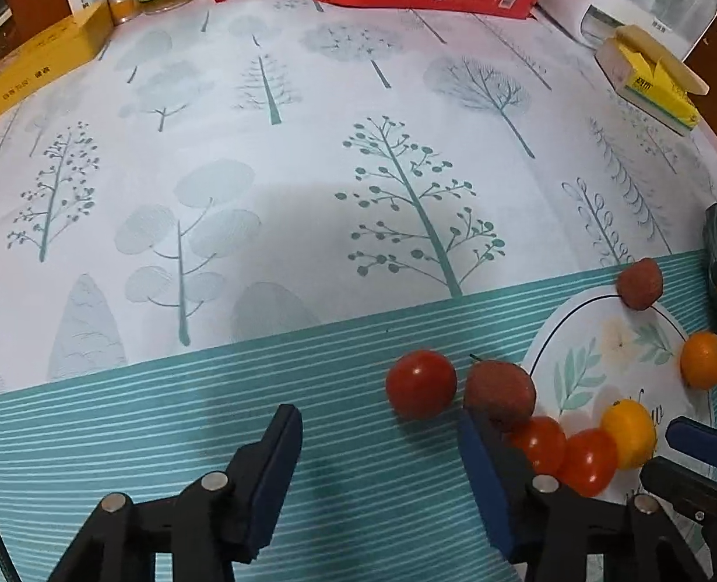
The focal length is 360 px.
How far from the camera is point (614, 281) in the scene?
18.1 cm

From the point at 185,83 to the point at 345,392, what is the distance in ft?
0.799

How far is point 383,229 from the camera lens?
17.4 cm

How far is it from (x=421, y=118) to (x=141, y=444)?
0.238m

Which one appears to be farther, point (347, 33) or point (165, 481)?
point (347, 33)

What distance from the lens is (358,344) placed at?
15.0 centimetres

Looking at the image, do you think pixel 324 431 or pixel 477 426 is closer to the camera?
pixel 477 426

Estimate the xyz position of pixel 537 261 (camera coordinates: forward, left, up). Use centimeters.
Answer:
(17.7, -9.7, 1.7)

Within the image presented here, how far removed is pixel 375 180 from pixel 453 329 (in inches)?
3.47

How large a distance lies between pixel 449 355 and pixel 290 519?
98 mm

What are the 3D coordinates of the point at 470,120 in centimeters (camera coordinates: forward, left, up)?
(21.8, -7.4, 11.9)

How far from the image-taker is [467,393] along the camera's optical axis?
12.7 centimetres

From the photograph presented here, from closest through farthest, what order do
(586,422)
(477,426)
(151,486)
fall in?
(477,426) → (151,486) → (586,422)

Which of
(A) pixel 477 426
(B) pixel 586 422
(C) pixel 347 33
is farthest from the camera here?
(C) pixel 347 33

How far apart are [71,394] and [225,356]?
0.086 m

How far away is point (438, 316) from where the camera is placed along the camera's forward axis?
0.159 m

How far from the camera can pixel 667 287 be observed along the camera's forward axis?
0.613ft

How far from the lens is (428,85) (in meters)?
0.229

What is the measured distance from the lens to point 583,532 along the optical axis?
1.96 inches

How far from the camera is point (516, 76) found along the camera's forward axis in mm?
257

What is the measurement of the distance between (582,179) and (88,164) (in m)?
0.339

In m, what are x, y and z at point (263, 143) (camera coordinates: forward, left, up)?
(0.190, 0.055, 0.086)
